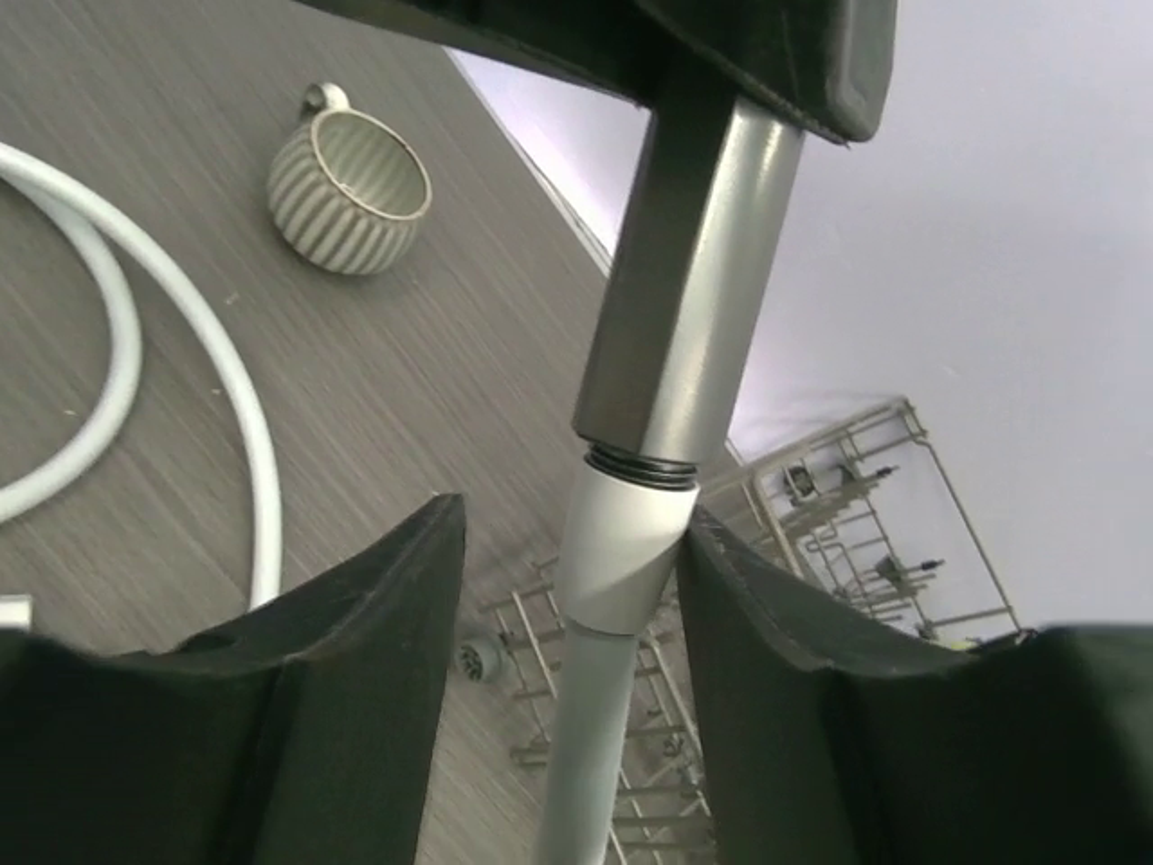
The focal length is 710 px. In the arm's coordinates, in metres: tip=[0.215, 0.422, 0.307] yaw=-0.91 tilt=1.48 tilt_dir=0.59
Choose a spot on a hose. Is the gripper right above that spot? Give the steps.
Hose: at (81, 215)
Where the gripper would land: (565, 516)
Gap right in the image ≈ -0.137 m
Gap up in the image ≈ 0.238 m
Image right, in the arm's axes = (cos(yaw), sin(yaw)) = (cos(-0.91), sin(-0.91)) = (0.614, -0.790)
Image up, in the arm's axes = (-sin(yaw), cos(yaw)) = (0.790, 0.614)
Move = gap right × image right + gap up × image up = -0.137 × (0.614, -0.790) + 0.238 × (0.790, 0.614) = (0.104, 0.254) m
Goal = tip + move = (0.215, 0.422) + (0.104, 0.254) = (0.319, 0.676) m
Length of the move = √(0.104² + 0.254²) = 0.274 m
Lined up (within 0.02 m)? 0.274 ≥ 0.02, so no
